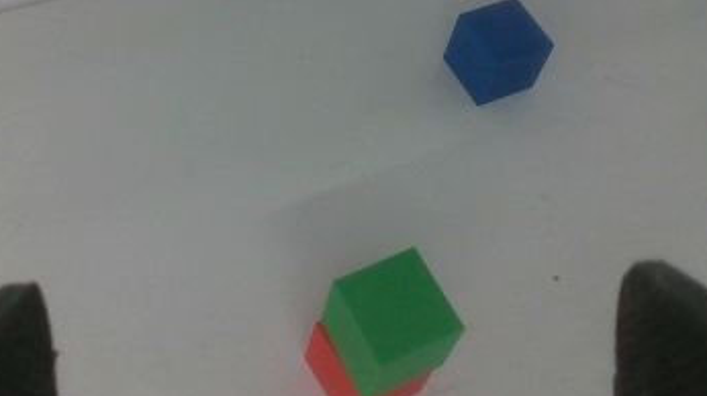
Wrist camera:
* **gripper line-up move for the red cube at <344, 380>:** right 1 centimeter; down 25 centimeters
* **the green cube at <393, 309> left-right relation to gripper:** right
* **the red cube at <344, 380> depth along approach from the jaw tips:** 32 centimeters
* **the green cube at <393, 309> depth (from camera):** 46 centimeters
